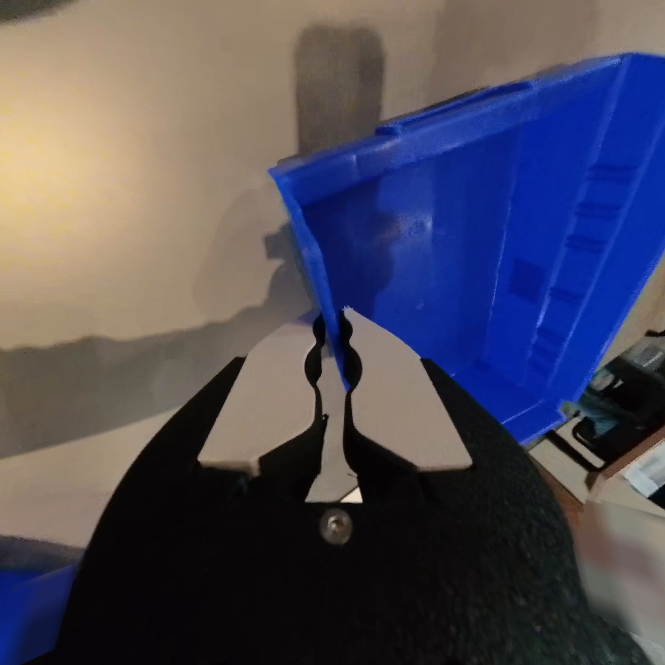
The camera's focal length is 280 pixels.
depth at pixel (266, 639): 1.5 inches
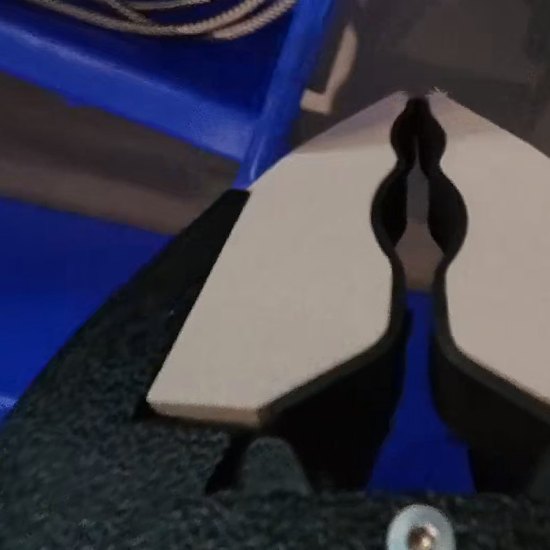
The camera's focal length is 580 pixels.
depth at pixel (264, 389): 2.8 inches
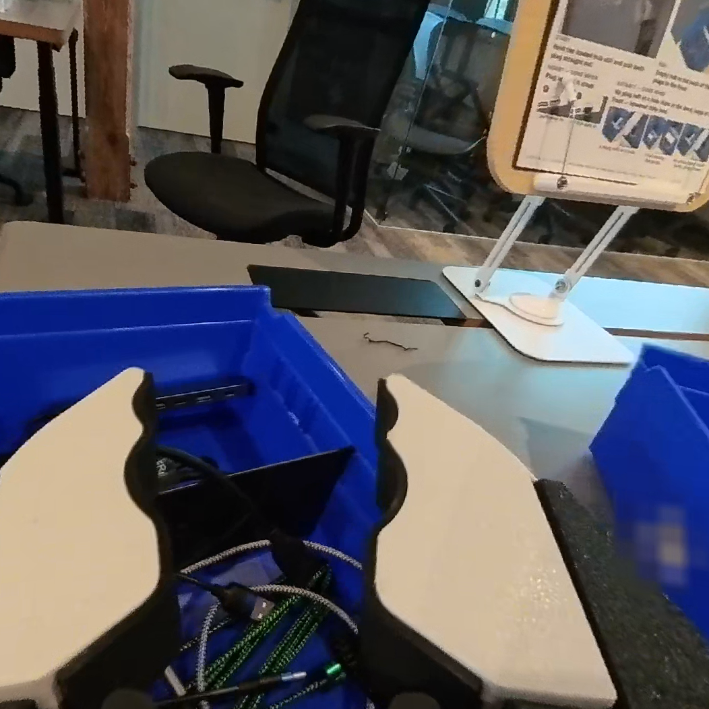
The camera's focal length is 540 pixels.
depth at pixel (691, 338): 32.1 inches
